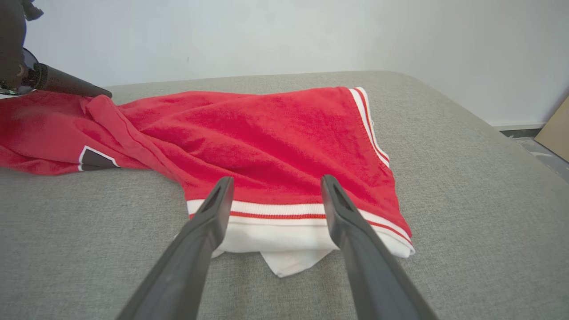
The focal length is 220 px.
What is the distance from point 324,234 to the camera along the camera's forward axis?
0.471 feet

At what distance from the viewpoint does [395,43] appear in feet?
1.898

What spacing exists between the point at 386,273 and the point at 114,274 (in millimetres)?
175

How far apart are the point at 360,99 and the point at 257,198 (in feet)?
0.460

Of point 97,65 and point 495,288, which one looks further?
point 97,65

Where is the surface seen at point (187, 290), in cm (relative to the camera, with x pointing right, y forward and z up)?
(-2.9, 6.4, -3.4)

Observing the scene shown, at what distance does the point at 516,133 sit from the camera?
0.826 metres

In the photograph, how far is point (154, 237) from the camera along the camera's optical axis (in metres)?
0.164

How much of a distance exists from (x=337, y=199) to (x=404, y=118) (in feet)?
0.796

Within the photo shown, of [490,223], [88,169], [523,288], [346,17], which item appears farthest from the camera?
[346,17]

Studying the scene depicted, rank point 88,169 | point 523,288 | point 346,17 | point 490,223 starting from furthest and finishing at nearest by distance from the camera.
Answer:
point 346,17 → point 88,169 → point 490,223 → point 523,288

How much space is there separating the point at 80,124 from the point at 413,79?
0.545 m

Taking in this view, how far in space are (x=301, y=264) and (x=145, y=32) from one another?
2.086 ft

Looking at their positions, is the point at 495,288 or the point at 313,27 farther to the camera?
the point at 313,27

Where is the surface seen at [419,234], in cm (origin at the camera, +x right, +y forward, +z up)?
(10.2, 16.3, -4.4)

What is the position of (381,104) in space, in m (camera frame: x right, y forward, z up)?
(0.137, 0.309, 0.103)

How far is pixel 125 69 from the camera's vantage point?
0.544 meters

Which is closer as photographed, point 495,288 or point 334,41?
point 495,288

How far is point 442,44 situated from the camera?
23.23 inches

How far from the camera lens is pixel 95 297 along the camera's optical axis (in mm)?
138

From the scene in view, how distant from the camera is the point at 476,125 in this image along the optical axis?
28.5 centimetres

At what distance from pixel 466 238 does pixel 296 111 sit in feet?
0.561

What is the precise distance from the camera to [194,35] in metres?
0.517
